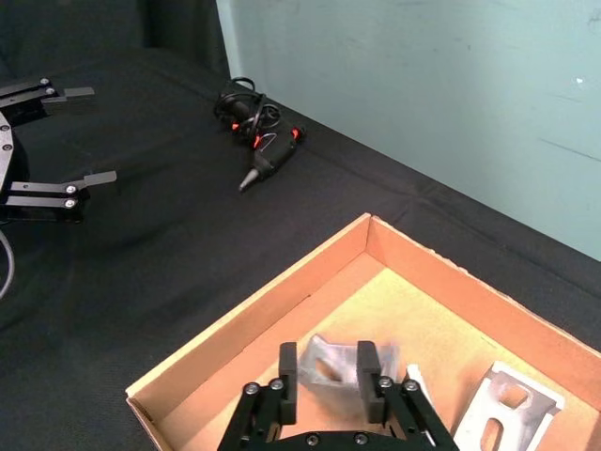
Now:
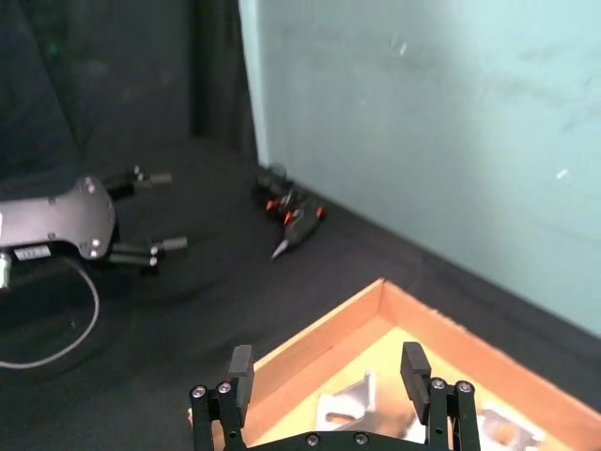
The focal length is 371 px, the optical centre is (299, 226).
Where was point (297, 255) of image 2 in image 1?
[269, 185]
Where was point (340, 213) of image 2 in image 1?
[320, 135]
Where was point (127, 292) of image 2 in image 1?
[64, 238]
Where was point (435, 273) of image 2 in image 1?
[430, 203]
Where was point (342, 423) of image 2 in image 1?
[322, 386]
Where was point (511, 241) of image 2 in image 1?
[510, 163]
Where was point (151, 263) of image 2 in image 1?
[68, 205]
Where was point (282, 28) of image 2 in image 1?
out of view
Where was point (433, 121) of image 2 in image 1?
[430, 21]
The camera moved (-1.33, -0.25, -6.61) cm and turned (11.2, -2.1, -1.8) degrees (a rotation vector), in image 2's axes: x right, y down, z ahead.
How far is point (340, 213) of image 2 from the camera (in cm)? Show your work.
In image 1: (320, 135)
Lens distortion: small
Corrected for the turn = (320, 135) rotated by (-11.2, 2.1, 1.8) degrees = (335, 210)
Shift in x = 335 − 340 = -5 px, too small to triangulate
Depth ≈ 51.9 cm
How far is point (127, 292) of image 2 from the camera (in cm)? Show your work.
In image 1: (64, 238)
Lens distortion: small
Corrected for the turn = (64, 238) rotated by (-11.2, 2.1, 1.8) degrees = (76, 304)
Shift in x = 76 − 127 = -51 px
Pixels from centre = 76 − 299 = -223 px
Depth = (focal length × move right − pixels from centre × move ahead) / shift = (371 × (-1.33) − (-223) × (-6.61)) / (-51) = (-493.43 − 1474.03) / (-51) = -1967.46 / (-51) = 38.6 cm
